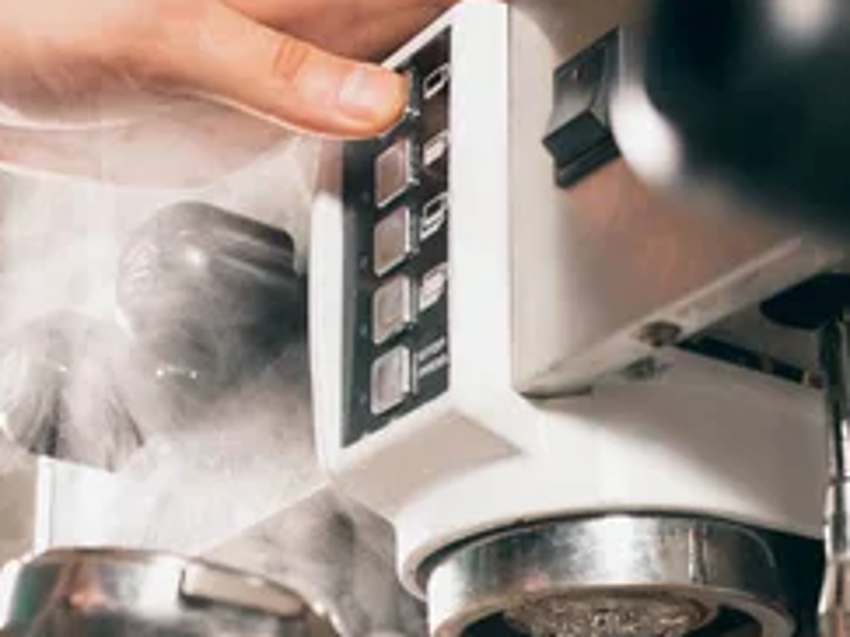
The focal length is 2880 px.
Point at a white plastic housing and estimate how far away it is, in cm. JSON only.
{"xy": [515, 435], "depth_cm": 59.4}
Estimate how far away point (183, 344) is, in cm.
72.7
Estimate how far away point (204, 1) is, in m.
0.675
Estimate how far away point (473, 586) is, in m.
0.616
